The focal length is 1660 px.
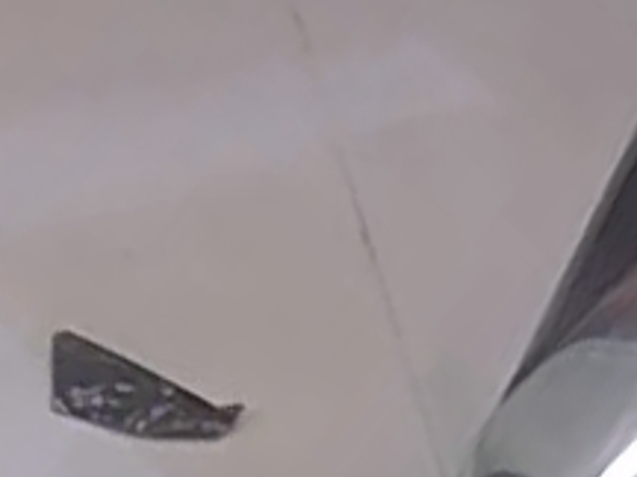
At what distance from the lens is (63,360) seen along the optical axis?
5.254 ft

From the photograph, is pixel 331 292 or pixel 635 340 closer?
pixel 635 340

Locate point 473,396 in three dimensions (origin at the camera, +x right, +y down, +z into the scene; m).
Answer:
(0.145, 0.148, 1.559)

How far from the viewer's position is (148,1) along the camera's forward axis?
2128 mm

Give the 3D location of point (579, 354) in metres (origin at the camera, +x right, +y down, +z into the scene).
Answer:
(0.136, 0.061, 0.862)

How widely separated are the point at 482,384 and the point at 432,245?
0.657ft

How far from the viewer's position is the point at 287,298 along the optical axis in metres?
1.659

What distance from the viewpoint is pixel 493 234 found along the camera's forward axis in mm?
1693

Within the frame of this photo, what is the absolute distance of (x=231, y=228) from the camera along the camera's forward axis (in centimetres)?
174.2

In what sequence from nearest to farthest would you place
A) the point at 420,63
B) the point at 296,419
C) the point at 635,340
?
the point at 635,340
the point at 296,419
the point at 420,63

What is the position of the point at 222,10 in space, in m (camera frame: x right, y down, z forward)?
(-0.119, -0.284, 2.068)

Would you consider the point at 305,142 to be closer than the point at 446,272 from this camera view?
No

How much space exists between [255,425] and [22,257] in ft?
1.016

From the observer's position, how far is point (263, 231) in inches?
68.15

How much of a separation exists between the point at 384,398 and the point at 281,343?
122 mm

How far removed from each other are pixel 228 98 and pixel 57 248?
1.214 ft

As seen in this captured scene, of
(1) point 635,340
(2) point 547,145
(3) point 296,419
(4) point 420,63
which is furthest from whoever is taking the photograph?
(4) point 420,63

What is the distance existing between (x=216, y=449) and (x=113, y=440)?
0.095 meters

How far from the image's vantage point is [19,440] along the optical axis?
5.040ft

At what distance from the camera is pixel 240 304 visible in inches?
65.08

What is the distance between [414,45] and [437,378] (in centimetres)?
55.2

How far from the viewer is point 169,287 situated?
1670 millimetres

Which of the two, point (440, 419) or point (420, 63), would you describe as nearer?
point (440, 419)
